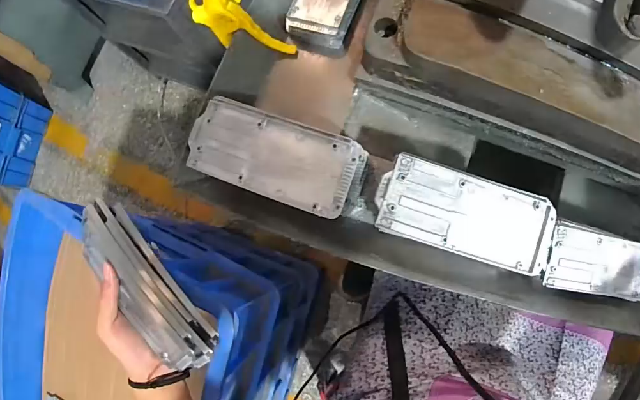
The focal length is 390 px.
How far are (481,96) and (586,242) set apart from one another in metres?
0.198

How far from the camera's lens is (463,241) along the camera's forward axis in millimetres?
315

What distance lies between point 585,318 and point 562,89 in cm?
24.5

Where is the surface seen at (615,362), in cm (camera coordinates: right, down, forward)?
(93.8, 58.4, 95.2)

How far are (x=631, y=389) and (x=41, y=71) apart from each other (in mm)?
2052

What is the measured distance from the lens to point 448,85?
35.9cm

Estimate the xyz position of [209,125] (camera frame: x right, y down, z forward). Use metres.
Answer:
(-0.105, -0.067, 0.356)

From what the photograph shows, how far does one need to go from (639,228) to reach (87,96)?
1762 millimetres

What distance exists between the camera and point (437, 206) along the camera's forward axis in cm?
32.2

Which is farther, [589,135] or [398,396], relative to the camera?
[398,396]

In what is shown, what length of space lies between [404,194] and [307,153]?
90 millimetres

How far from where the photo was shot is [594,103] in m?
0.291

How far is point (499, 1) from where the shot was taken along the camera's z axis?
31.0 cm

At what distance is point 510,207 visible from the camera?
31.3 cm

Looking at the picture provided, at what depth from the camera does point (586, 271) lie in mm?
348

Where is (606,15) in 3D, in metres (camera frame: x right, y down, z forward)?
(0.162, -0.104, 0.162)

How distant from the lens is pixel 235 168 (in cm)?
35.0

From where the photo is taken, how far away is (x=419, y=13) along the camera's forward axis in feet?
1.078

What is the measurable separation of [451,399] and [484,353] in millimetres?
102
